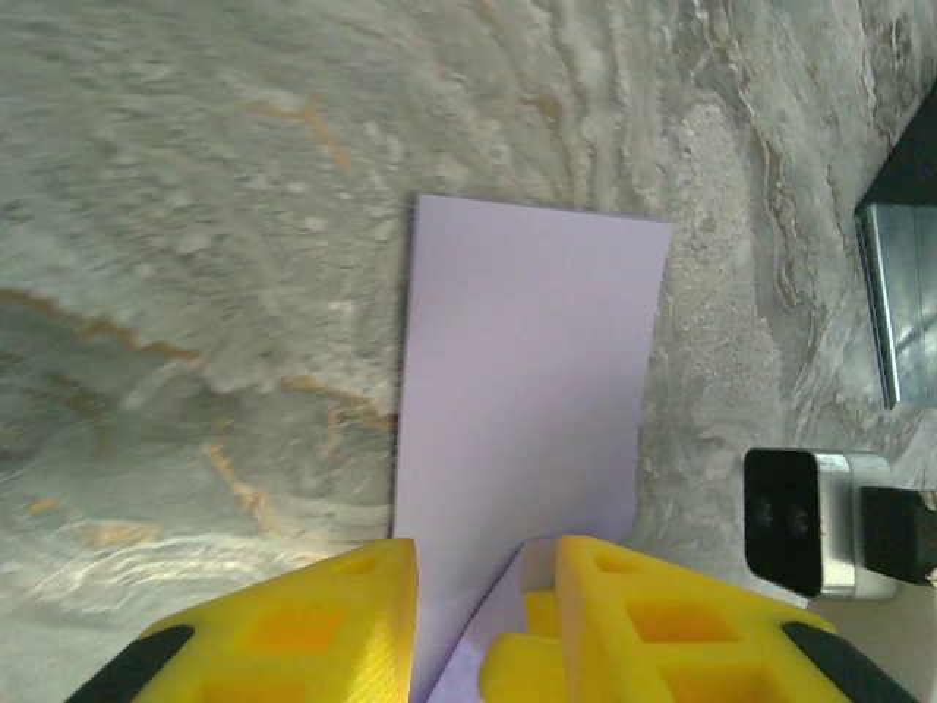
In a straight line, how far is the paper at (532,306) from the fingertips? 80 millimeters
